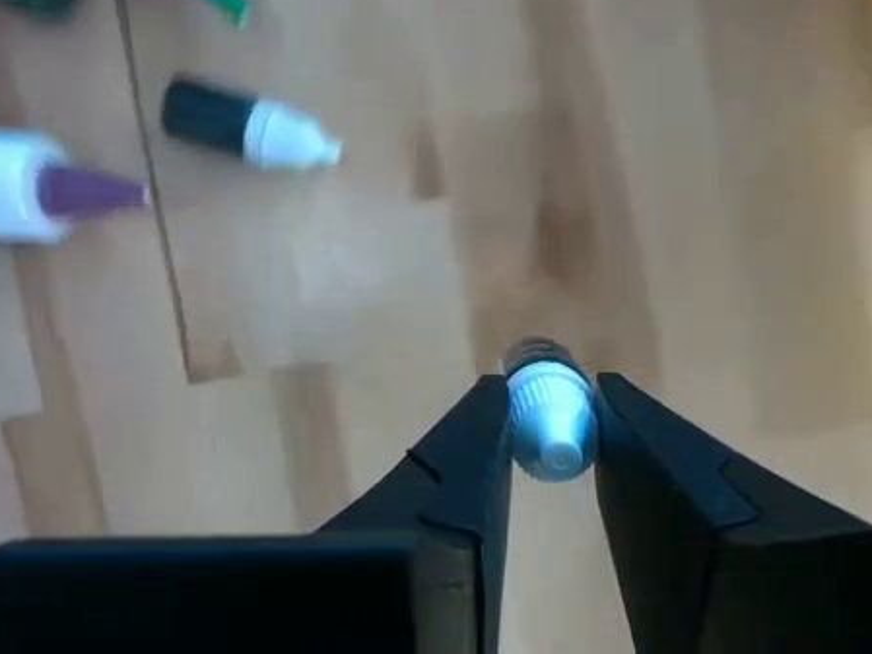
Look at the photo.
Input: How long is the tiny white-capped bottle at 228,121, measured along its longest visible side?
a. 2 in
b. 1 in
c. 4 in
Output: a
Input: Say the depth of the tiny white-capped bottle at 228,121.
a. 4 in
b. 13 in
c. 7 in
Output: c
